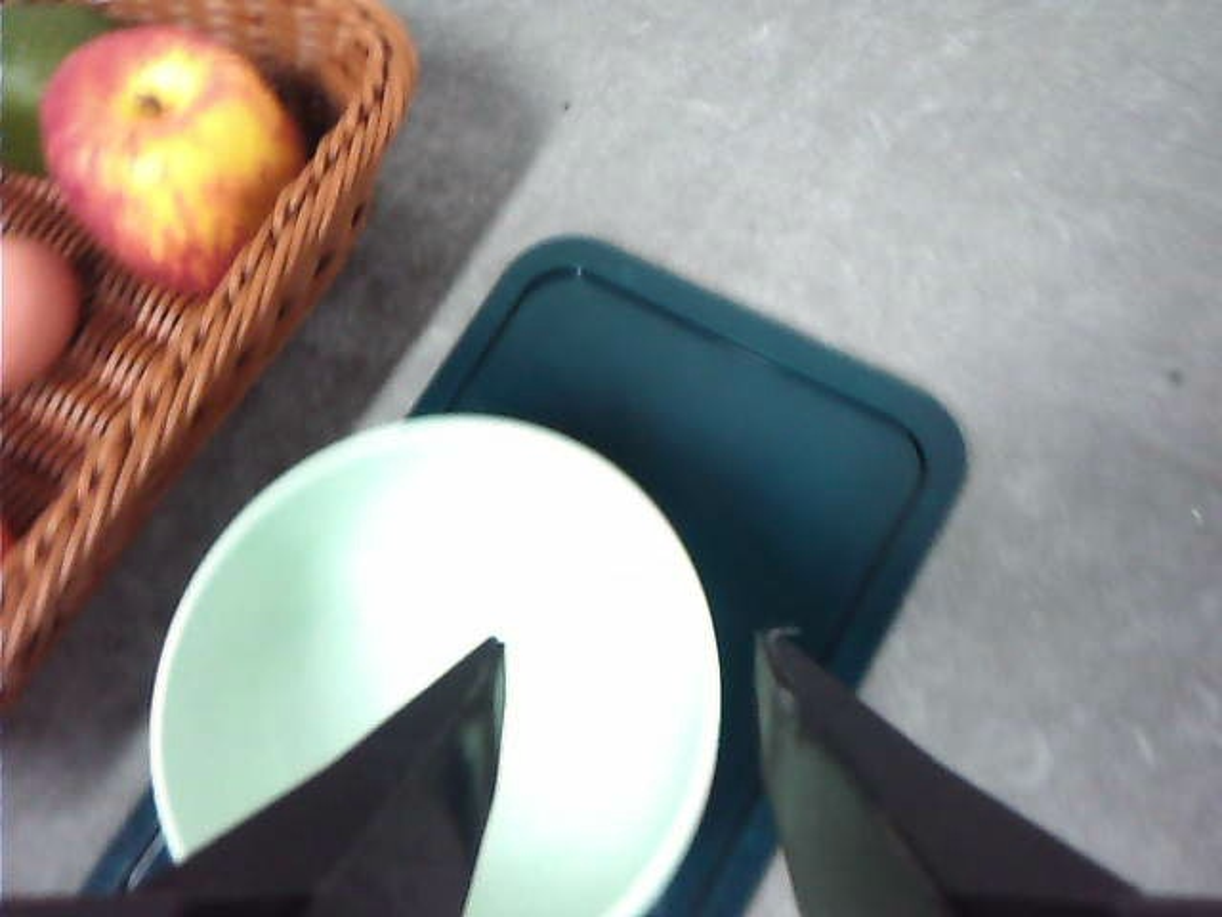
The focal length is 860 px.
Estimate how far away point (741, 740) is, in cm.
24.5
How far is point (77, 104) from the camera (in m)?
0.23
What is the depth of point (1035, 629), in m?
0.25
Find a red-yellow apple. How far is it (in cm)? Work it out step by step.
Location: (172, 148)
Endpoints: (95, 233), (230, 50)
Size in pixels = sqrt((230 - 95)^2 + (233 - 50)^2) = 227 px
Real size ≈ 6.5 cm
Distance from the camera = focal length * real size / size in pixels = 860 * 6.5 / 227 = 24.6 cm
